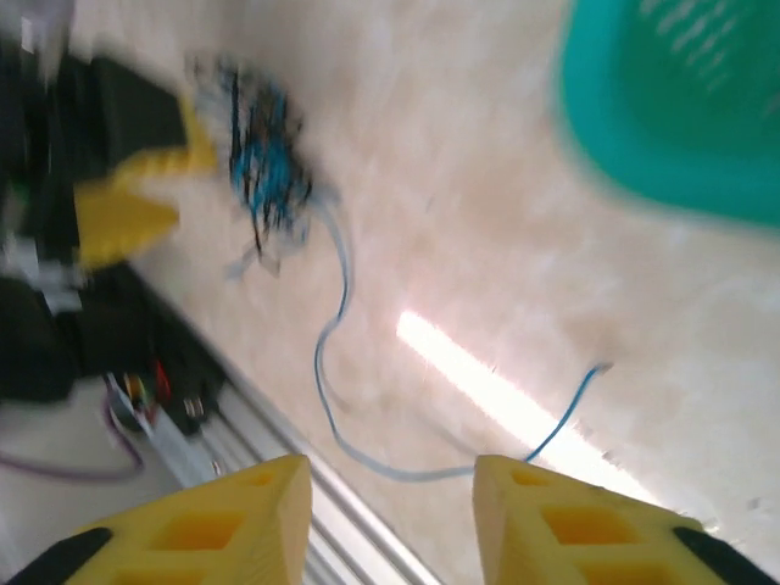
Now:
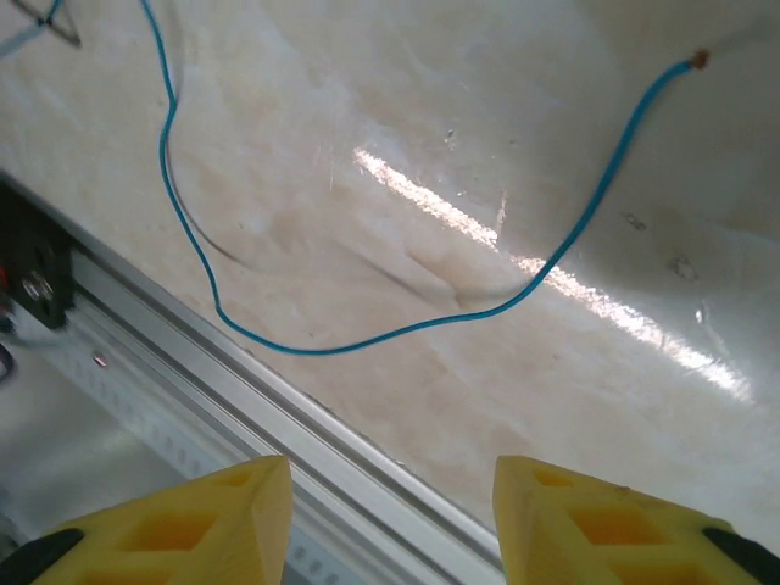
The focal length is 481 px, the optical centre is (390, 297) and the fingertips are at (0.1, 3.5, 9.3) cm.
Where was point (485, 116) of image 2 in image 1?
[512, 365]
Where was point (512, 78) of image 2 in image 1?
[527, 349]
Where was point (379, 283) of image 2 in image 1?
[441, 442]
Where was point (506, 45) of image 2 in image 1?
[525, 332]
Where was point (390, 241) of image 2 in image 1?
[452, 419]
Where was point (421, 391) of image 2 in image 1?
[457, 518]
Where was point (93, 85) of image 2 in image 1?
[284, 298]
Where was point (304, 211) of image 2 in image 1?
[402, 393]
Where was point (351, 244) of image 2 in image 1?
[428, 416]
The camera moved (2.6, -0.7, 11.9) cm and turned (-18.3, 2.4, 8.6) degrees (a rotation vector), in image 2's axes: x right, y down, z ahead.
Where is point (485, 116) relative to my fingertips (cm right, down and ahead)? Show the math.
Same point in image 1: (512, 365)
Lens distortion: small
Without the rotation = (512, 365) rotated by (18.3, -2.4, -8.6) degrees = (489, 193)
Parallax in y = 193 - 116 = 77 px
Pixels from centre = 193 - 297 = -104 px
Depth = (focal length * move down - pixels from centre * move ahead) / parallax = (481 * (-0.7) - (-104) * 11.9) / 77 = (-336.7 - (-1237.6)) / 77 = 900.9 / 77 = 11.7 cm
Right of the camera = (x - centre x) * depth / focal length = (485 - 390) * 11.7 / 481 = 2.3 cm
Down from the camera = (y - centre y) * depth / focal length = (116 - 297) * 11.7 / 481 = -4.4 cm
Offset = (right, down, depth) - fingertips = (2.3, -4.4, 11.7) - (0.1, 3.5, 9.3) = (2.2, -7.9, 2.4) cm
Would the fingertips close on that exact spot? no
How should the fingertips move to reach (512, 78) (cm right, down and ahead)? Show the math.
Same point in image 1: (527, 349)
Lens distortion: small
Without the rotation = (527, 349) rotated by (18.3, -2.4, -8.6) degrees = (503, 174)
Parallax in y = 174 - 78 = 96 px
Pixels from centre = 174 - 297 = -123 px
Depth = (focal length * move down - pixels from centre * move ahead) / parallax = (481 * (-0.7) - (-123) * 11.9) / 96 = (-336.7 - (-1463.7)) / 96 = 1127 / 96 = 11.7 cm
Right of the camera = (x - centre x) * depth / focal length = (512 - 390) * 11.7 / 481 = 3.0 cm
Down from the camera = (y - centre y) * depth / focal length = (78 - 297) * 11.7 / 481 = -5.3 cm
Offset = (right, down, depth) - fingertips = (3.0, -5.3, 11.7) - (0.1, 3.5, 9.3) = (2.9, -8.8, 2.4) cm
Would the fingertips close on that exact spot? no
